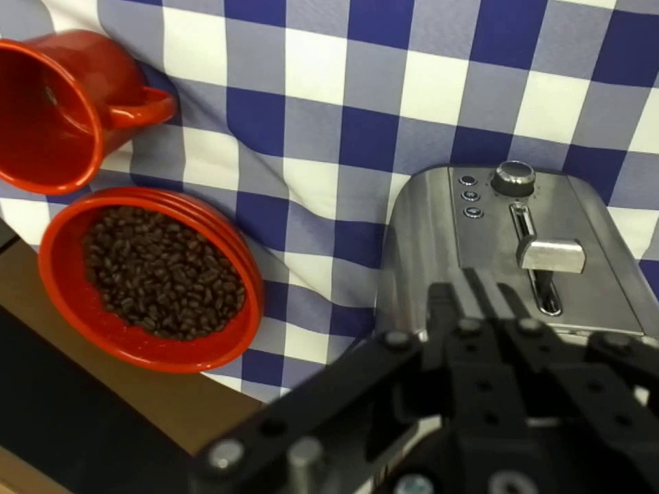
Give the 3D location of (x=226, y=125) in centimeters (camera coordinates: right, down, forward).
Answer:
(-7.4, -8.8, 37.3)

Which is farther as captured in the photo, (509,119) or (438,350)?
(509,119)

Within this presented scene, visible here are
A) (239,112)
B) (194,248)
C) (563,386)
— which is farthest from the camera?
(194,248)

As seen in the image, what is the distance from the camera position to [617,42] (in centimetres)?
30.4

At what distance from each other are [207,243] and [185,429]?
588 mm

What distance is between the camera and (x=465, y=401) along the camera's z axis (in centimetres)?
9.1

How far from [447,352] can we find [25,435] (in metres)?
0.748

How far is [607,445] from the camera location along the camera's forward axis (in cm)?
7.8

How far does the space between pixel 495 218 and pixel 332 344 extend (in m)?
0.228

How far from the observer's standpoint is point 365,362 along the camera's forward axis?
11.1cm

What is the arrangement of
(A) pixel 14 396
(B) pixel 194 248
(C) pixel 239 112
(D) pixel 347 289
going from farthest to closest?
1. (A) pixel 14 396
2. (D) pixel 347 289
3. (B) pixel 194 248
4. (C) pixel 239 112

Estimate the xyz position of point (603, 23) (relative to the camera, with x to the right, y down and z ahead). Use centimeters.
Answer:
(17.0, -13.9, 30.0)

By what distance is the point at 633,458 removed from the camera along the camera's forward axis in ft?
0.237

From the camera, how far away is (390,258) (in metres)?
0.348

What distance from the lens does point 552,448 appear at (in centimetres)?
8.7

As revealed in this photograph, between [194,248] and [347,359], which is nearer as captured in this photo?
[347,359]

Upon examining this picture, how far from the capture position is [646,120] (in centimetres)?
32.5

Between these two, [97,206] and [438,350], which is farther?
[97,206]

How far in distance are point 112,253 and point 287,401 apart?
14.05 inches

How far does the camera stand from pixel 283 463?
0.285ft

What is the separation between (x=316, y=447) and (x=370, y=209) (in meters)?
0.312

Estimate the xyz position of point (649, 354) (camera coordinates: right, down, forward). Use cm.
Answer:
(7.3, 2.5, 11.0)

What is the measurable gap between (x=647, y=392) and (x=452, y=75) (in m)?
0.270
